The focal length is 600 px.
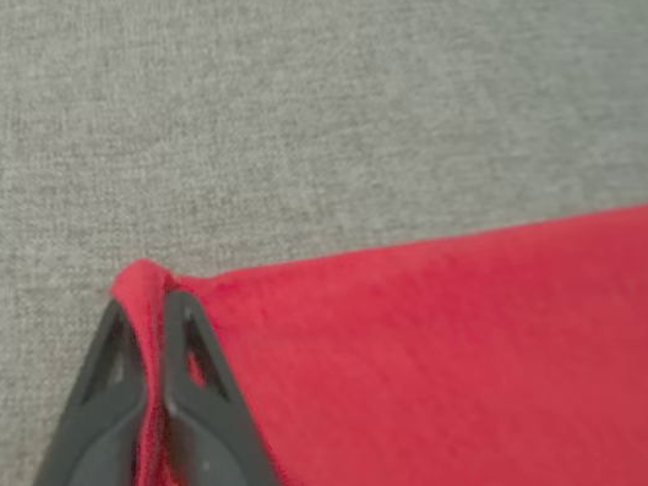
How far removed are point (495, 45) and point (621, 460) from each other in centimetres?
8.7

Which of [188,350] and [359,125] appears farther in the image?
[359,125]

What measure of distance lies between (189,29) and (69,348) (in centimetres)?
7.9

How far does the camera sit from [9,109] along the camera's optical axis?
11.5 centimetres

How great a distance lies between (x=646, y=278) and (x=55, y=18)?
0.13 metres

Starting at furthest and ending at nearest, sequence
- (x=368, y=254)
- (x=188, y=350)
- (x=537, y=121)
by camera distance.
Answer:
(x=537, y=121), (x=368, y=254), (x=188, y=350)

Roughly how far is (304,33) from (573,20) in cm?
6.1

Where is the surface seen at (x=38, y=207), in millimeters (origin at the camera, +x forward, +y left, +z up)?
(104, 52, 6)

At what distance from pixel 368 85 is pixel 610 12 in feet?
0.21

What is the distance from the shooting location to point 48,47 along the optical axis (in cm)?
12.6

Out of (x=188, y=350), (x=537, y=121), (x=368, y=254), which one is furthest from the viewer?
(x=537, y=121)

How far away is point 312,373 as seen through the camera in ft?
0.32

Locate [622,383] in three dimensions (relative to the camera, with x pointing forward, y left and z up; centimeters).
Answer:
(10.4, -4.3, -2.1)

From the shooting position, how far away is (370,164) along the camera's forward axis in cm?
12.1

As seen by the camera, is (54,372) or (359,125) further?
(359,125)

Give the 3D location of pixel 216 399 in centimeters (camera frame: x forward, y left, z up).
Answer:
(7.9, 1.4, -2.1)

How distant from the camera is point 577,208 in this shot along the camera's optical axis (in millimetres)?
122

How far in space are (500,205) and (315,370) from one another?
1.87 inches

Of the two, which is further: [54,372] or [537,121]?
[537,121]

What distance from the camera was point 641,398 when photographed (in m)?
0.10

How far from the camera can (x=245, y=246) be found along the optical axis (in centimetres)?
10.7

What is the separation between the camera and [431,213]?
0.383ft

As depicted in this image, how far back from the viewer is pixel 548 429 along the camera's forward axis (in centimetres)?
10.0
